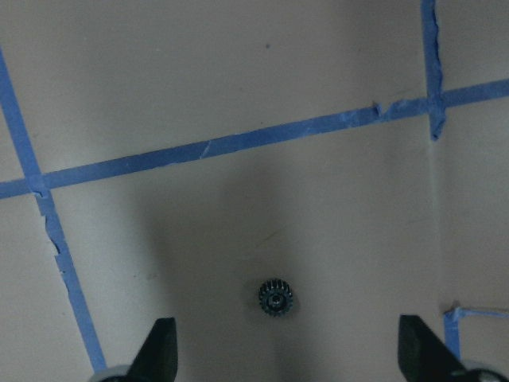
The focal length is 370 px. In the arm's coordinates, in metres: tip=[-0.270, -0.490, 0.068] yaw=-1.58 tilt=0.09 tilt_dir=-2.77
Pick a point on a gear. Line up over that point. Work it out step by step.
Gear: at (276, 297)
Spot straight below the gripper: (272, 257)
Error right in the picture ≈ 0.002 m
Error up in the picture ≈ -0.026 m
Picture right, in the arm's axes = (cos(yaw), sin(yaw)) = (cos(-1.58), sin(-1.58)) = (-0.009, -1.000)
Picture up, in the arm's axes = (-sin(yaw), cos(yaw)) = (1.000, -0.009)
Move = error right × picture right + error up × picture up = 0.002 × (-0.009, -1.000) + (-0.026) × (1.000, -0.009) = (-0.026, -0.002) m
Goal = tip + move = (-0.270, -0.490) + (-0.026, -0.002) = (-0.296, -0.492) m
Length of the move = √((-0.026)² + (-0.002)²) = 0.026 m
Lined up before the move (within 0.02 m)? 0.026 ≥ 0.02, so no
